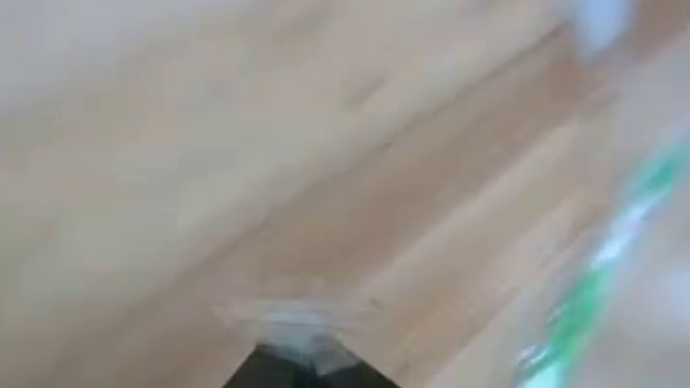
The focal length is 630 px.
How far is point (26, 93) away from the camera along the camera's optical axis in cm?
12.4

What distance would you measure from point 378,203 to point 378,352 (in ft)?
0.150

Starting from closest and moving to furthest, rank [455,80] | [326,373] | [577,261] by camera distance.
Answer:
[326,373]
[455,80]
[577,261]

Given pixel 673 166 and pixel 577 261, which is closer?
pixel 577 261

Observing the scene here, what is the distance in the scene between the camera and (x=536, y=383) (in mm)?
253

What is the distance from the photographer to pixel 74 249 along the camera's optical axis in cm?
13.0

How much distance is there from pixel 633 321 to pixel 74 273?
10.33 inches

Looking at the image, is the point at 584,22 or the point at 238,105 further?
the point at 584,22

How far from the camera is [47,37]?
128 millimetres

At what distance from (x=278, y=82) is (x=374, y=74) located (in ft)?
0.119

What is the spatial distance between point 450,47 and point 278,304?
10.5 centimetres

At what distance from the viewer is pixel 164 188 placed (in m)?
0.146

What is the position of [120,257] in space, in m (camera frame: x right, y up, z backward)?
(-0.052, -0.014, -0.137)

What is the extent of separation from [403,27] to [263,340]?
4.15 inches

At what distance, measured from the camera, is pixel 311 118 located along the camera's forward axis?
0.177 m

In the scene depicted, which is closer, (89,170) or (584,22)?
(89,170)

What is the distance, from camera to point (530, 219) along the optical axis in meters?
0.250

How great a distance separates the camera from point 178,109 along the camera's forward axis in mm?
149

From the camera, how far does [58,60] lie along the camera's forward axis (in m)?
0.129

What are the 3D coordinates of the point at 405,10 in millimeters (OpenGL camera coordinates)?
(17, 56, -203)

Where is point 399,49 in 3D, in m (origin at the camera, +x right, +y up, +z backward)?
(0.016, 0.044, -0.201)

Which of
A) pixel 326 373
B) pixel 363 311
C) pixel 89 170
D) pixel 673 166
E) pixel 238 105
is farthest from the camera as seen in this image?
pixel 673 166

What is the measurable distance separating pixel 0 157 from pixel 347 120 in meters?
0.098
